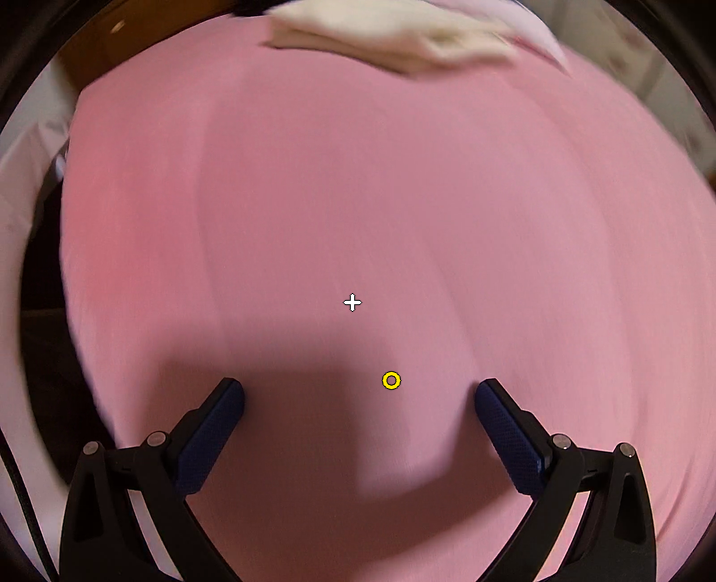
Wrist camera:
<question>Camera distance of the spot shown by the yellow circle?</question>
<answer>In camera coordinates, the spot shown by the yellow circle has a depth of 0.13 m.</answer>
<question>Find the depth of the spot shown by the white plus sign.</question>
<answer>The spot shown by the white plus sign lies at roughly 0.14 m from the camera.</answer>
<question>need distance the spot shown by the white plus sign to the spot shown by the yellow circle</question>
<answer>From the spot shown by the white plus sign to the spot shown by the yellow circle it is 0.04 m.</answer>
